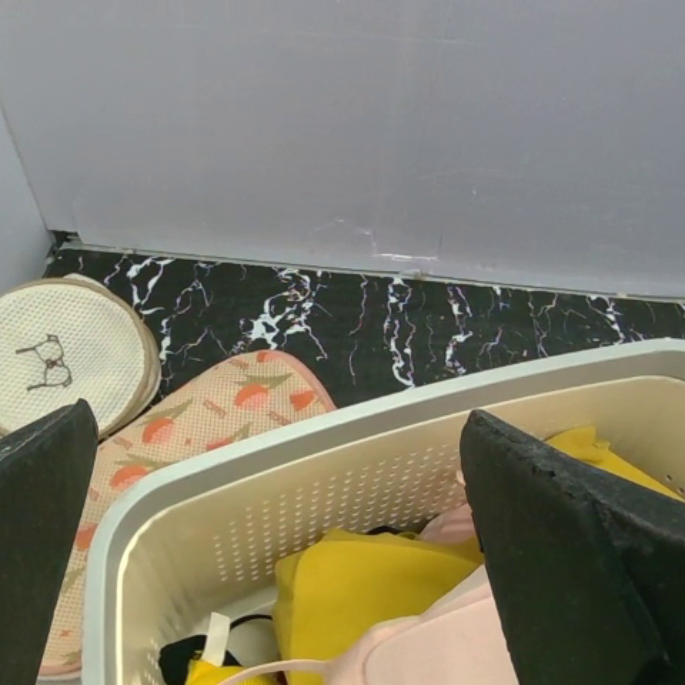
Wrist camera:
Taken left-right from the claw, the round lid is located 0.20 metres left.
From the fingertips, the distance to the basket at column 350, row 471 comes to 0.21 metres.
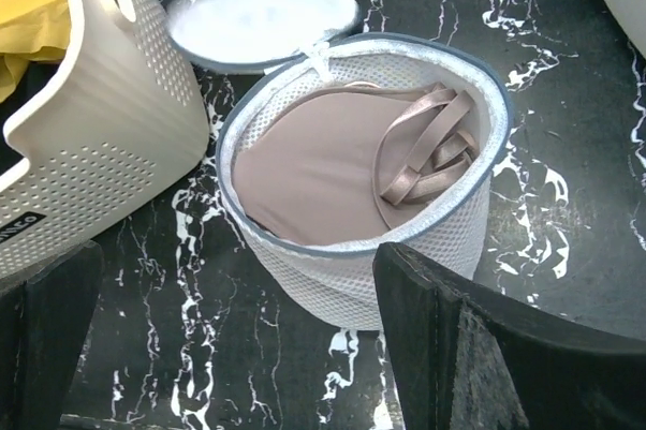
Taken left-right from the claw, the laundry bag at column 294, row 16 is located 0.04 metres right.
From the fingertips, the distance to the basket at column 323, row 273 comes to 0.13 metres.
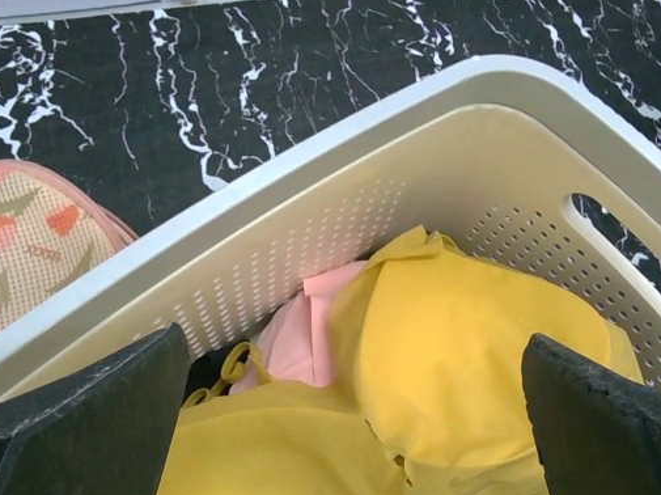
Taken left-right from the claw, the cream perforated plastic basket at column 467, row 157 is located 0.06 metres right.
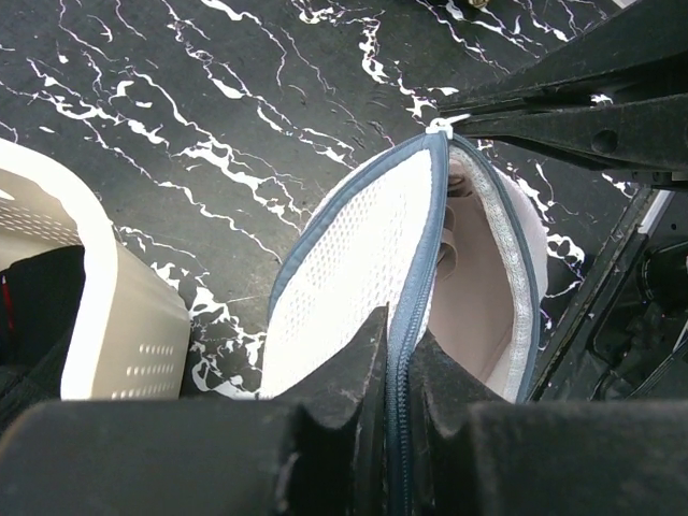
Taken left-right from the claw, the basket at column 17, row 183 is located 0.14 metres left.
